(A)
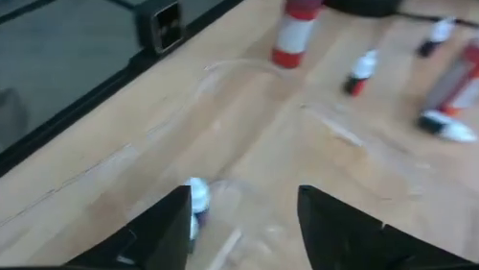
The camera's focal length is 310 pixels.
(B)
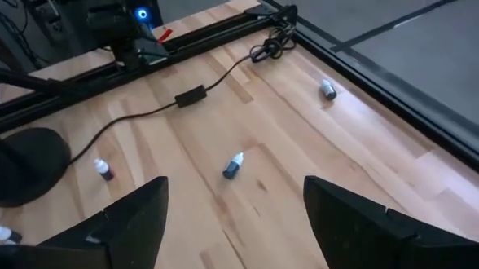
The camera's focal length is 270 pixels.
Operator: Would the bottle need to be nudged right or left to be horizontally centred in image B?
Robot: right
